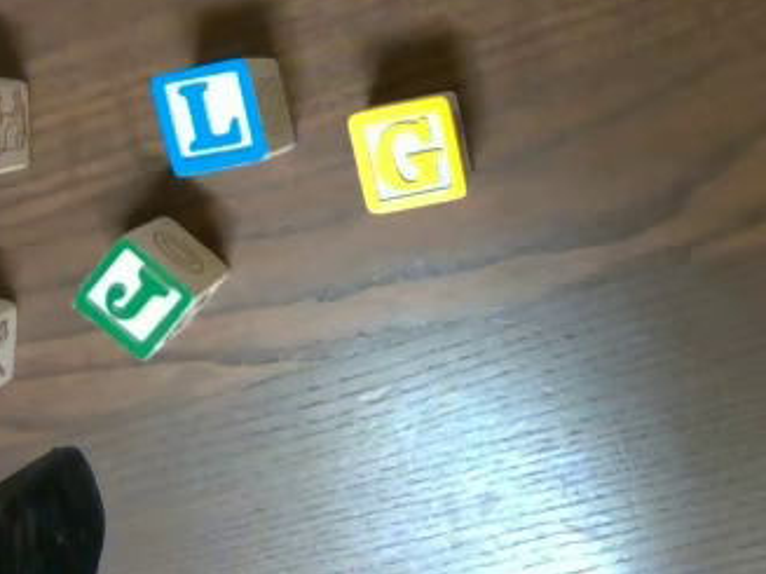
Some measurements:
Query: I'd like to know the width of the yellow block located at x=406, y=134.
A) 6.2 cm
B) 3.1 cm
C) 12.2 cm
D) 1.6 cm
Result: B
